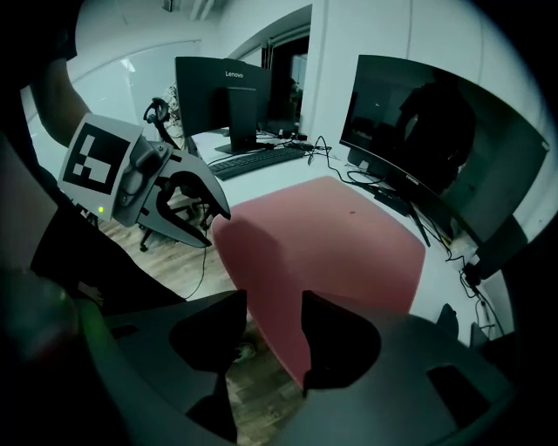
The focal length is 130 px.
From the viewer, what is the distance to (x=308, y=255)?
0.223m

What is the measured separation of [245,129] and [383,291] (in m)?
0.767

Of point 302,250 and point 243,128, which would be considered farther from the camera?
point 243,128

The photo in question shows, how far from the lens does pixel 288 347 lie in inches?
5.10

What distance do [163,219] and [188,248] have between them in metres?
1.141

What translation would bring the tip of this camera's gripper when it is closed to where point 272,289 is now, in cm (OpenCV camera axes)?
(0.0, 4.1, 7.5)

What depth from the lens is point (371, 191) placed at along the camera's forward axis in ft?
1.300

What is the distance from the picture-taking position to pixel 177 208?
121.2cm

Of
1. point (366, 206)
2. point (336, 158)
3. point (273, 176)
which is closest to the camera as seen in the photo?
point (366, 206)

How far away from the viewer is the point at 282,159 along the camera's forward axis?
0.494m

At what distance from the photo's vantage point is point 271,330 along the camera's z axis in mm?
144

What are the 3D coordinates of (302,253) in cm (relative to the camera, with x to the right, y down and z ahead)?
(4.4, 4.8, 22.6)

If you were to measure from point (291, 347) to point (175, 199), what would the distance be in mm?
1972

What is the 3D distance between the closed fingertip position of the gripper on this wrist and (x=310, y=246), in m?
0.146

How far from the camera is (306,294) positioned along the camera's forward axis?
0.089 m

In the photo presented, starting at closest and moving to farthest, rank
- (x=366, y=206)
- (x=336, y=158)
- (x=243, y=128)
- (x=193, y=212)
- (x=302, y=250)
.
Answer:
(x=302, y=250), (x=366, y=206), (x=243, y=128), (x=336, y=158), (x=193, y=212)

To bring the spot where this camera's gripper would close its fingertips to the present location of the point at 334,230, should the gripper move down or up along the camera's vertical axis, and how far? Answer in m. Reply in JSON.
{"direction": "up", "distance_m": 0.043}

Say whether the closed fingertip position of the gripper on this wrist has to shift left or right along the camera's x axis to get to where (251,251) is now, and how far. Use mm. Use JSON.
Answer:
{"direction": "left", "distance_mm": 38}

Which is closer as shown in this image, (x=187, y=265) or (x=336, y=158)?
(x=336, y=158)

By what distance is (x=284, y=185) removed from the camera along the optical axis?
0.377m

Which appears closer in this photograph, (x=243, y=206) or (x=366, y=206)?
(x=243, y=206)

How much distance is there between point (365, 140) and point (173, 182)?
55.7cm

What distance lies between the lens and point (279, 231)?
257 mm

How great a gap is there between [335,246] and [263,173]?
32.1cm

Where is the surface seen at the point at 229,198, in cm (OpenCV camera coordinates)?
(-12.2, -7.2, 32.2)

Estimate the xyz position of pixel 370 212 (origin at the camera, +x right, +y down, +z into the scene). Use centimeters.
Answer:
(26.3, -3.9, 32.1)

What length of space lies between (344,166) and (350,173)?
0.073 meters
